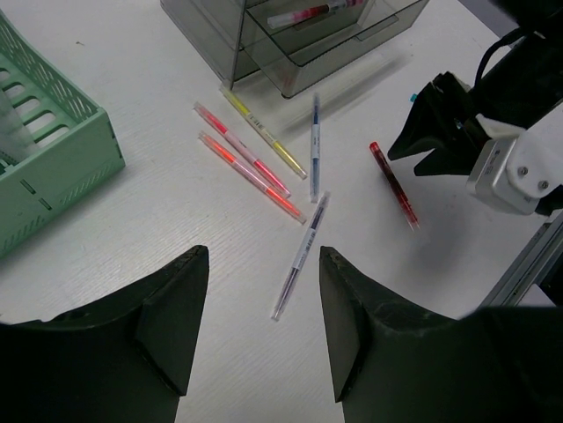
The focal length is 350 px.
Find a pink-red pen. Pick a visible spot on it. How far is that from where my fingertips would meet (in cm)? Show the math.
Where the fingertips would meet: at (262, 253), depth ≈ 14.9 cm
Pink-red pen: at (231, 138), depth ≈ 39.6 cm
Forward = object depth - fingertip depth = 39.6 - 14.9 = 24.7 cm
Right of the fingertips ≈ -4.4 cm
Down from the fingertips ≈ -10.4 cm
Straight-line distance = √(forward² + right² + down²) = √(24.7² + (-4.4)² + (-10.4)²) = 27.2 cm
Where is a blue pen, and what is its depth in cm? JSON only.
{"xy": [315, 131], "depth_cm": 42.6}
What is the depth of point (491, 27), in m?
0.603
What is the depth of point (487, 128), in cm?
25.6
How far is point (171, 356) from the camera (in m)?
0.097
